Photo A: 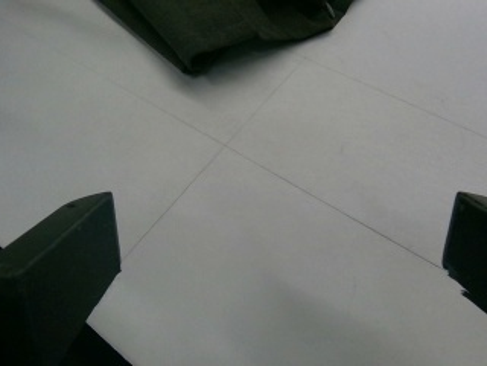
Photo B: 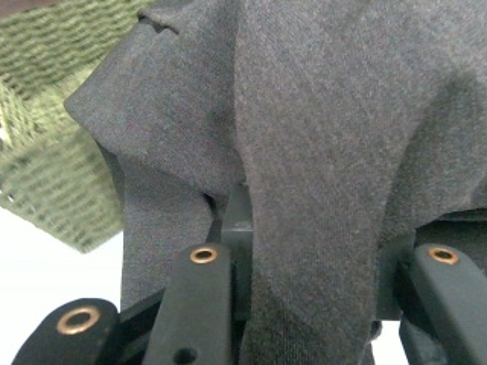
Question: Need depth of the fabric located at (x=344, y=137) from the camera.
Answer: 7.0 centimeters

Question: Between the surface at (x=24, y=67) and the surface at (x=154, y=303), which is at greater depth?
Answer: the surface at (x=24, y=67)

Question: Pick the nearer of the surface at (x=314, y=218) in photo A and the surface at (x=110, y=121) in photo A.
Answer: the surface at (x=314, y=218) in photo A

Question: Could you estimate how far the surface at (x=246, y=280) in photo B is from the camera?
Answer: 8.0 centimeters

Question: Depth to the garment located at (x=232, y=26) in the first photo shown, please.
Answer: 19.4 centimeters

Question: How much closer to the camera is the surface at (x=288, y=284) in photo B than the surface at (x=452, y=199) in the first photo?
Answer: 10.1 centimeters

